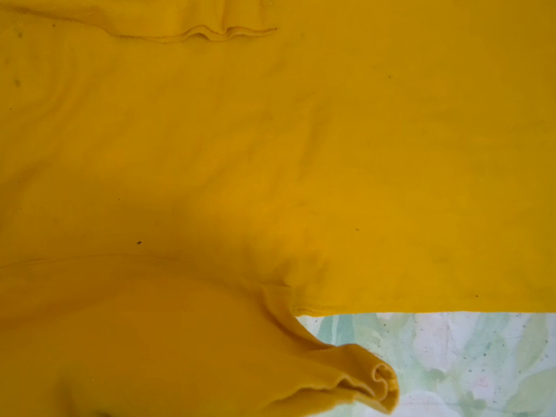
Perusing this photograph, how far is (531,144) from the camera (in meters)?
0.295

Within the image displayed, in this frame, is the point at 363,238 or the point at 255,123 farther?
the point at 363,238

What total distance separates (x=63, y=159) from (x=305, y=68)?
16.3 cm

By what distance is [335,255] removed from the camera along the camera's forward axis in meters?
0.239

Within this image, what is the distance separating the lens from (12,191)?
0.162 m

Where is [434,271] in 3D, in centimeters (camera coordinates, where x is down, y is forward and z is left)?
(4.1, 26.5, -10.1)

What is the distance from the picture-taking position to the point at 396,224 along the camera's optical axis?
255mm

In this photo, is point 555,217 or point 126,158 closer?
point 126,158

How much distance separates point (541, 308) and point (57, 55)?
1.185 feet

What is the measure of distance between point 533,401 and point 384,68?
0.242 meters

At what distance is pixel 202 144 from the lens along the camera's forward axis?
0.693 ft

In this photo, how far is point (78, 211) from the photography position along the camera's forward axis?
0.177 m

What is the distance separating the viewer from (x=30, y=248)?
16.3 cm

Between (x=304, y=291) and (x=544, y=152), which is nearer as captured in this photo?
(x=304, y=291)

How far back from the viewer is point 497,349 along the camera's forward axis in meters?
0.280

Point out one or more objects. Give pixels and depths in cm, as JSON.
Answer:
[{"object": "yellow shirt", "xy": [236, 151], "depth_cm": 21.9}]

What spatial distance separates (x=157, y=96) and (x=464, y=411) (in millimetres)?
287

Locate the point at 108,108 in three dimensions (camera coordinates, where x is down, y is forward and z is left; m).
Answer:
(-0.057, 0.189, 0.102)
